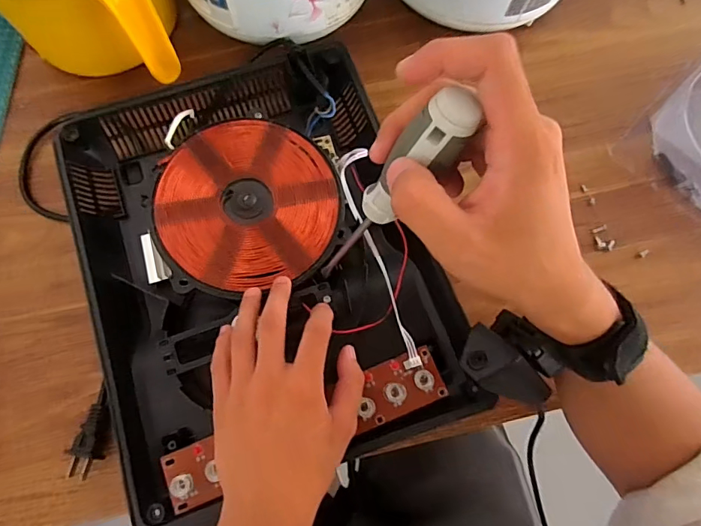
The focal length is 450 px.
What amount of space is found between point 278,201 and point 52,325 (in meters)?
0.234

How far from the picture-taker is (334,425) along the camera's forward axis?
0.993 ft

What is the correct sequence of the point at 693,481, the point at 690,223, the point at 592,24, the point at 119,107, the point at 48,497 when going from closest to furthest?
the point at 693,481 < the point at 48,497 < the point at 119,107 < the point at 690,223 < the point at 592,24

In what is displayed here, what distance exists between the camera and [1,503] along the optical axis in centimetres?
35.1

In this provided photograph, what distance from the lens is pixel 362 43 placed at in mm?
496

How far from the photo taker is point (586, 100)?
0.500 meters

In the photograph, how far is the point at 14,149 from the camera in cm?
41.9

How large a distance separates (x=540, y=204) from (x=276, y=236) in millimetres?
225

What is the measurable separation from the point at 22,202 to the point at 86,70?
0.148 m

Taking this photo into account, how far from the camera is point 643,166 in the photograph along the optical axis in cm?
46.2

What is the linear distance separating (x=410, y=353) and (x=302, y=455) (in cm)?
11.1

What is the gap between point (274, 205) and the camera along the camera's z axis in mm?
374

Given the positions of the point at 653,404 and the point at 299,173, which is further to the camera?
the point at 299,173

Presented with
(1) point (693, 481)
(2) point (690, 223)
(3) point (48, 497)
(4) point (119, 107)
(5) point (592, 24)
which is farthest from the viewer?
(5) point (592, 24)

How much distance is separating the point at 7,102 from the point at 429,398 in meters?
0.502

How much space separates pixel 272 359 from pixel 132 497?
0.466ft

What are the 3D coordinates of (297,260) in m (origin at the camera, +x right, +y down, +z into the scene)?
(-0.044, -0.002, 0.368)

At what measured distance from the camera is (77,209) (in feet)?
1.189

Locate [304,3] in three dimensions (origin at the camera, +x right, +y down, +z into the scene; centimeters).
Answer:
(-4.3, -23.5, 39.9)

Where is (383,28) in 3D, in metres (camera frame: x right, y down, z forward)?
(0.035, -0.258, 0.491)

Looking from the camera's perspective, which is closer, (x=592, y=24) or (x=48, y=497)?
(x=48, y=497)

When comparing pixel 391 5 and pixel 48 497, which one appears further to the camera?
pixel 391 5

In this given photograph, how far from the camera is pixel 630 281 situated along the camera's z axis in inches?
17.07
